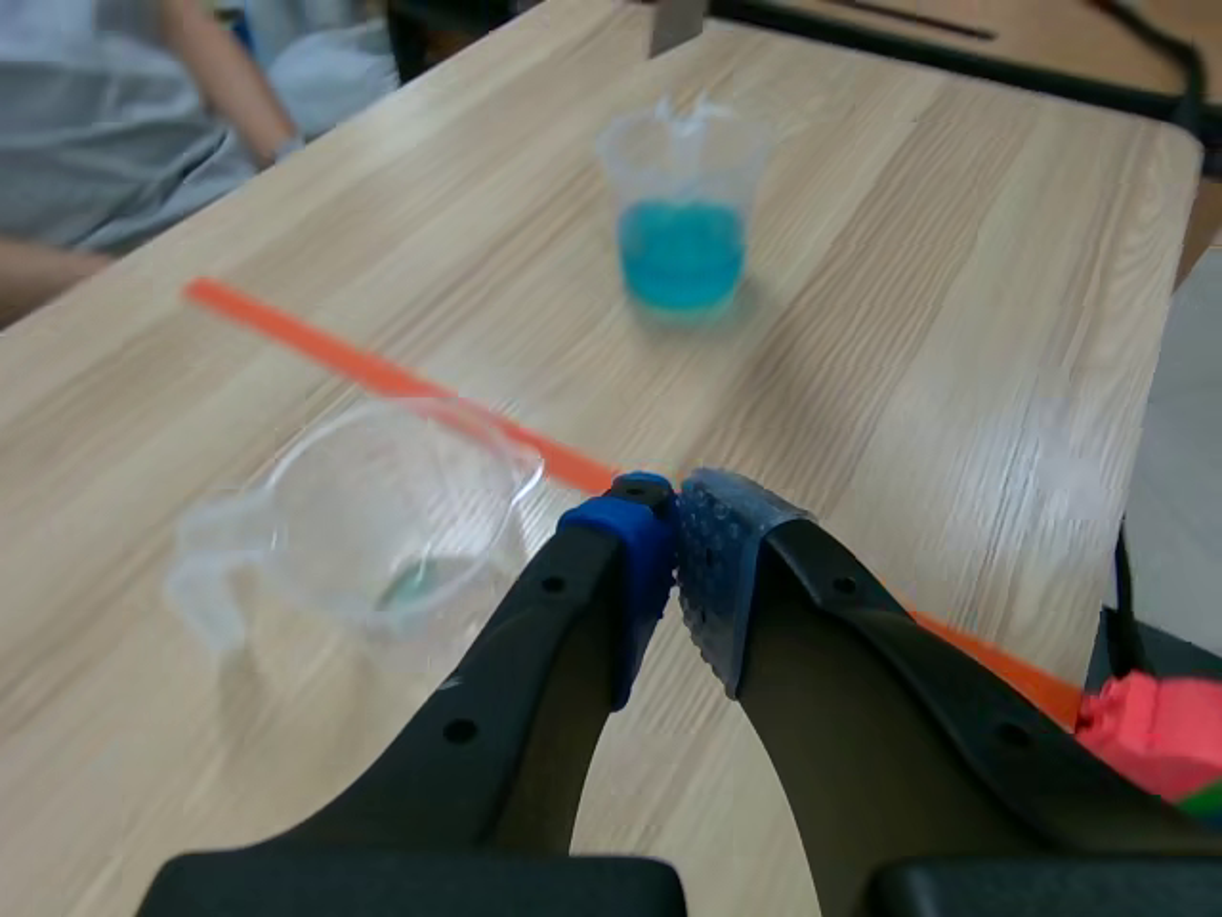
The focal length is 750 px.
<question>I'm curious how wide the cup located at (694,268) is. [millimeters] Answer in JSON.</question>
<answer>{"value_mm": 78}</answer>
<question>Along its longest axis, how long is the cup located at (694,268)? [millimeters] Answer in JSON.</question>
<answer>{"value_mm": 114}</answer>
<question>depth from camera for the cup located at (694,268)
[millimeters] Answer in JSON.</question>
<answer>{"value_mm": 429}</answer>
